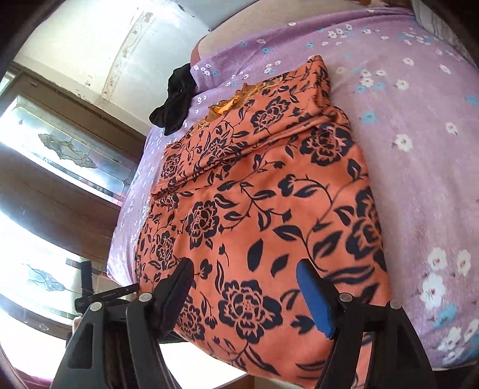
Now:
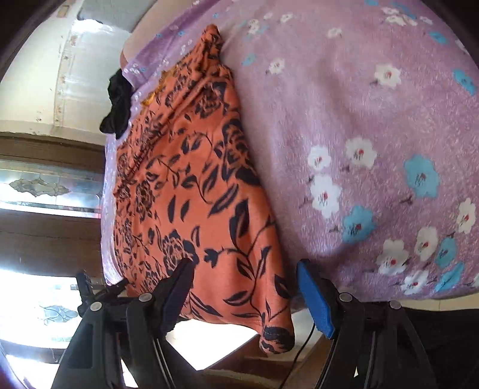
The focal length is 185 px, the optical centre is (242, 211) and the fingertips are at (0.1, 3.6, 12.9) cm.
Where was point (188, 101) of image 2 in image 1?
[290, 132]
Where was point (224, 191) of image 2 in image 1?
[347, 265]
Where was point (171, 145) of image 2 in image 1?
[262, 176]
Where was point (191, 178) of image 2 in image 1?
[292, 229]
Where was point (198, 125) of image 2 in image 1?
[308, 169]
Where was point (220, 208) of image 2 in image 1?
[336, 280]
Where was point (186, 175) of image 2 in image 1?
[283, 222]
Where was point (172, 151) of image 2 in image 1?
[262, 184]
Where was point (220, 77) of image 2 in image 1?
[339, 124]
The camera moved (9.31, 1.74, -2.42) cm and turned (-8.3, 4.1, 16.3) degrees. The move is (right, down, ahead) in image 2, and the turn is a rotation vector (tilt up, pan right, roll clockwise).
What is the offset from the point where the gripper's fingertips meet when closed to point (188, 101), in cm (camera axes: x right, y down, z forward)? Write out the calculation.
Same point in image 1: (290, 132)
Lens distortion: too large to triangulate
Estimated depth ≈ 22.6 cm
Right of the camera ≈ -7.9 cm
Down from the camera ≈ -16.1 cm
From the fingertips = (right, down, depth) − fingertips = (-7.9, -16.1, 22.6) − (0.1, 3.6, 12.9) = (-8.0, -19.7, 9.7) cm
Would the fingertips close on that exact spot? no
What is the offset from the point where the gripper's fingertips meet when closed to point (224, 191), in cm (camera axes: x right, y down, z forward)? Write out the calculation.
Same point in image 1: (347, 265)
Lens distortion: too large to triangulate
Estimated depth ≈ 15.6 cm
Right of the camera = (x − centre x) × depth ÷ focal length = (224 − 242) × 15.6 ÷ 185 = -1.5 cm
Down from the camera = (y − centre y) × depth ÷ focal length = (191 − 211) × 15.6 ÷ 185 = -1.7 cm
From the fingertips = (right, down, depth) − fingertips = (-1.5, -1.7, 15.6) − (0.1, 3.6, 12.9) = (-1.6, -5.3, 2.7) cm
Would the fingertips close on that exact spot? no
